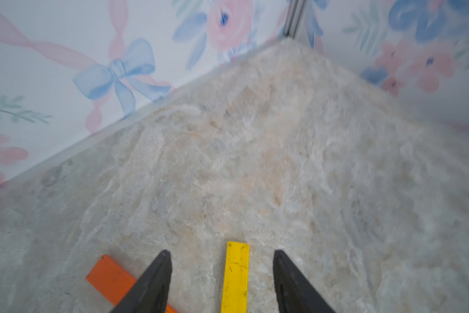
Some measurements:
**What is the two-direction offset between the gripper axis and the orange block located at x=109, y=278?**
13.9 cm to the left / 13.5 cm down

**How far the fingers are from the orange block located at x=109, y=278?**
20.6 cm

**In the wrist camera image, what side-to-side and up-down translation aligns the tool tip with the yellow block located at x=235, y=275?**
1.5 cm to the right / 13.6 cm down

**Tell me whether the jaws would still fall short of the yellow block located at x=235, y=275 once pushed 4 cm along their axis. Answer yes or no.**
Yes

